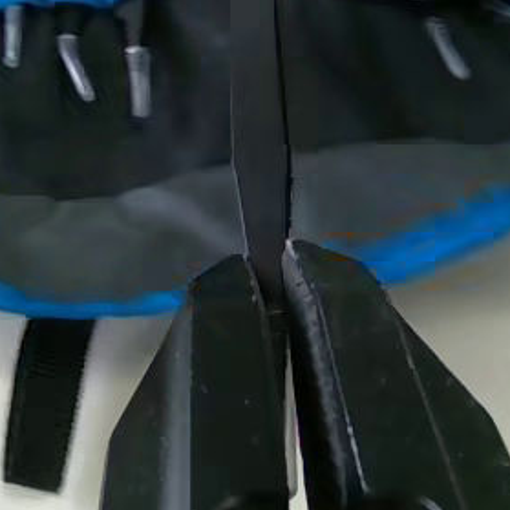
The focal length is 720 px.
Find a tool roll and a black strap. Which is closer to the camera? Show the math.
Tool roll: at (31, 106), depth ≈ 20.4 cm
Black strap: at (52, 353), depth ≈ 16.2 cm
Comparison: 16.2 < 20.4
Answer: black strap
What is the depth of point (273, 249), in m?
0.103
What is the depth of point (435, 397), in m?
0.066
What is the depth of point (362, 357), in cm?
6.9
